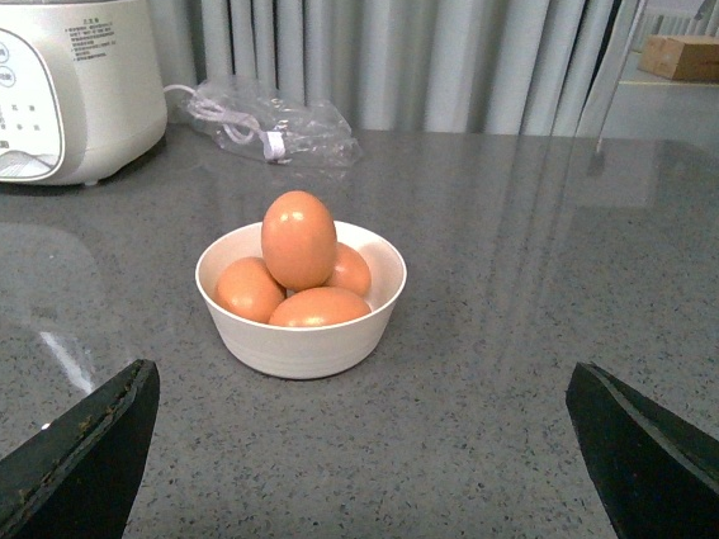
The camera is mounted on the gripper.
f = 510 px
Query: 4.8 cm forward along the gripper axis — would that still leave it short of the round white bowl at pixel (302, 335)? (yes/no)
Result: yes
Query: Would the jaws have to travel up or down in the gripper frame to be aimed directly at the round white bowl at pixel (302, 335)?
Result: down
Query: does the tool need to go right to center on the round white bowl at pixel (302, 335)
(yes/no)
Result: no
